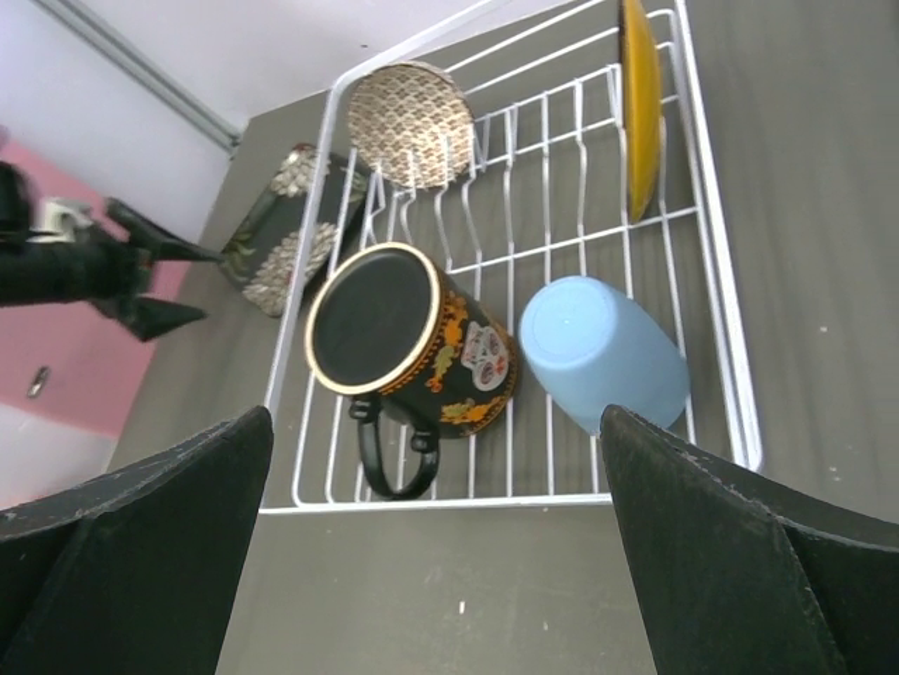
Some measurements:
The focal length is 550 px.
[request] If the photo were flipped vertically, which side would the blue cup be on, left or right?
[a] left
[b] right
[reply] b
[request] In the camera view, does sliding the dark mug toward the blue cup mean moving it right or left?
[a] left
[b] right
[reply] b
